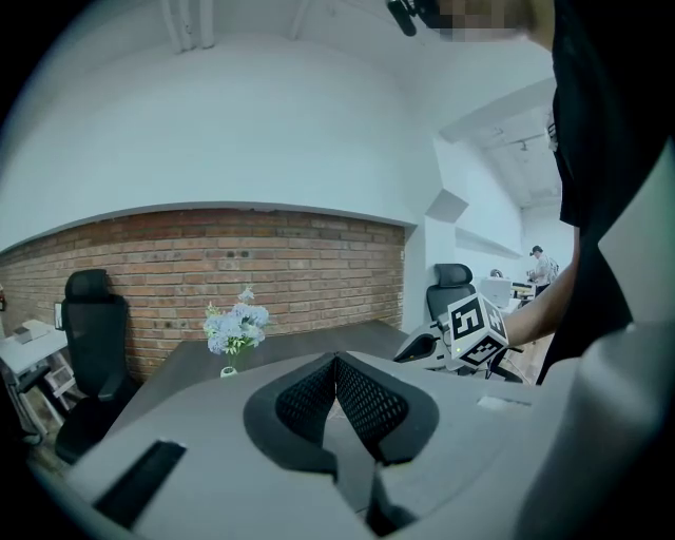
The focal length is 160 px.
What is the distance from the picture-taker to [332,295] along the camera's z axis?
93.5cm

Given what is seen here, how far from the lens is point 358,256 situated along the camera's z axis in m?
0.994

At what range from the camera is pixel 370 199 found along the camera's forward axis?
853 millimetres

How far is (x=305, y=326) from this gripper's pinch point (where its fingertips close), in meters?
0.833

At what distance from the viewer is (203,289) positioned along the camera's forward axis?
65.2 cm

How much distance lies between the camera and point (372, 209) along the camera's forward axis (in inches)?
33.90

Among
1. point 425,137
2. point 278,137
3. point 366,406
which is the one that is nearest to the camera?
point 366,406

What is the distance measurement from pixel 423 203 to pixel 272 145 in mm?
965

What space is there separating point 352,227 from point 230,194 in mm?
686

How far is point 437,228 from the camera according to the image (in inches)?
40.06

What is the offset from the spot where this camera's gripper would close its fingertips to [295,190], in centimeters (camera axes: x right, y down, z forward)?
(-20.4, -42.5, 57.7)

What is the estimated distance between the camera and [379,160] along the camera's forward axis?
873mm

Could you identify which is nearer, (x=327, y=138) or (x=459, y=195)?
(x=327, y=138)

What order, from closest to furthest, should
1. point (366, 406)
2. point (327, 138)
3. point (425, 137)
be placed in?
point (366, 406) → point (327, 138) → point (425, 137)

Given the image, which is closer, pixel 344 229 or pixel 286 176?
pixel 286 176

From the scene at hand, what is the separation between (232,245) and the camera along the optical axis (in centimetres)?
70.6

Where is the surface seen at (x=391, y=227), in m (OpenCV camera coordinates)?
(0.391, -0.308, 1.100)

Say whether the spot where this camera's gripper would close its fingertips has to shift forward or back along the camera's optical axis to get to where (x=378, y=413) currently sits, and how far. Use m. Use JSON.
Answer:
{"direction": "back", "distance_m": 0.053}

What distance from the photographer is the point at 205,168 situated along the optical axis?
20.15 inches

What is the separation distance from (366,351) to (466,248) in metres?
1.607

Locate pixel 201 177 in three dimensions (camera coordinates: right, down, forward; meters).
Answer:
(-0.594, -0.403, 0.512)

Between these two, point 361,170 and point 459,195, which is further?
point 459,195

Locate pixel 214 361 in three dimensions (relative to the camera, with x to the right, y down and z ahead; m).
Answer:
(-0.509, 0.379, 0.507)

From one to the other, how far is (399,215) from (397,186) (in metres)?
0.204

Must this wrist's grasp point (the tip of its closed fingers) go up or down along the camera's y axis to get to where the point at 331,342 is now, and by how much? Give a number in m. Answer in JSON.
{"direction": "down", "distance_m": 0.309}

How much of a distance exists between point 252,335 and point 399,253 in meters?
1.081

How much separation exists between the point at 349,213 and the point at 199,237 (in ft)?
2.580
